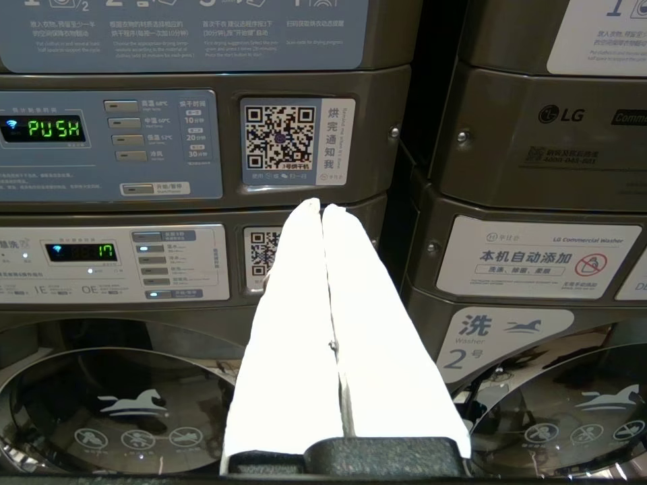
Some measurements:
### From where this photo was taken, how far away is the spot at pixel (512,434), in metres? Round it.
0.74 metres

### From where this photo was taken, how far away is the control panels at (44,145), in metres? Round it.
0.36 metres

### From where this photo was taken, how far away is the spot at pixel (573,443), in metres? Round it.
0.78 metres

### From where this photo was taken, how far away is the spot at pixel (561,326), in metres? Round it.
0.58 metres

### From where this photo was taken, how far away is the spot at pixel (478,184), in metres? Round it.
0.45 metres

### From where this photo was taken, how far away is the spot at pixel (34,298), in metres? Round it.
0.46 metres

